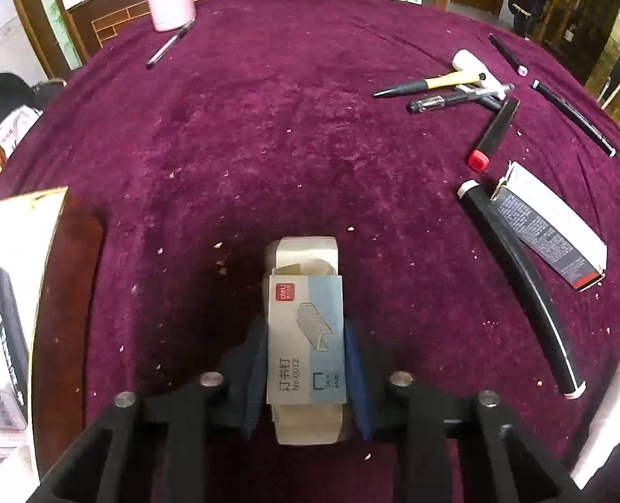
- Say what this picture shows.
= A gripper holds a small open staple box above a table covered in purple-maroon cloth, with pens and other items scattered around.
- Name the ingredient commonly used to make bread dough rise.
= Yeast.
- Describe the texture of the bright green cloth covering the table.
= The cloth is not green but a deep purple-maroon, and it looks soft and velvety.
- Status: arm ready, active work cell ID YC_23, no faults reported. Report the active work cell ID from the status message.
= The active work cell ID is YC_23.
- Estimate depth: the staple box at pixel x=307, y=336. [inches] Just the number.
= 4.3
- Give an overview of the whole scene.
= A table is draped in a purple-maroon velvety cloth dotted with small specks of debris. A dark gripper at the bottom holds a small open box, while pens, markers, a black tube-like object and a crumpled box lie to the right. A brown-edged object sits at the left, and a pink object is at the top.
